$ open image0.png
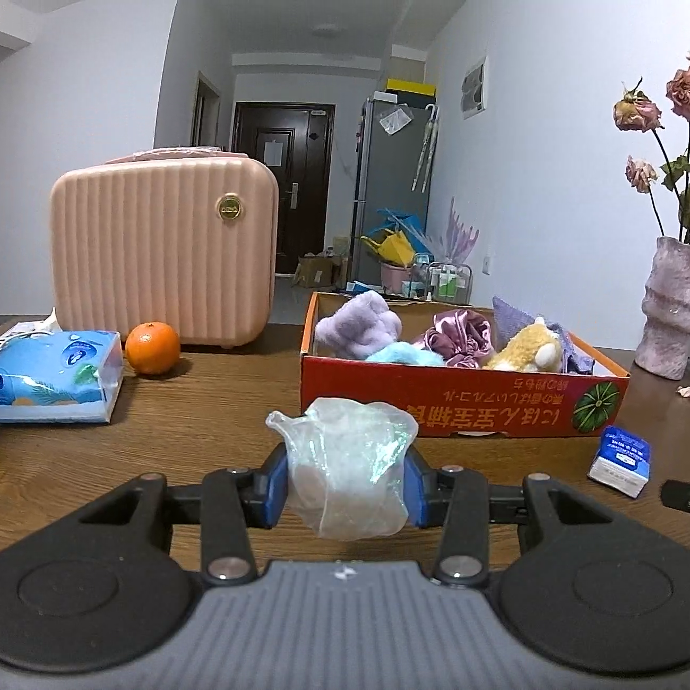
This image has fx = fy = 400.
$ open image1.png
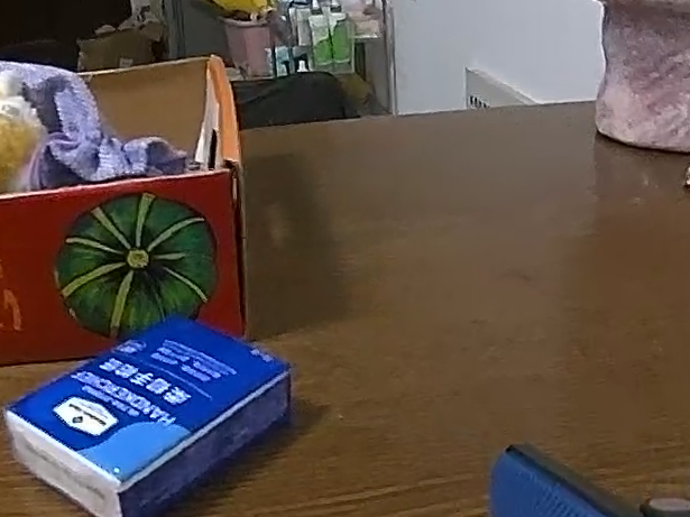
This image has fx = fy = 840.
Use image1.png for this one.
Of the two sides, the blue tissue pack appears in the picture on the left.
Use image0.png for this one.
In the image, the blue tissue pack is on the left.
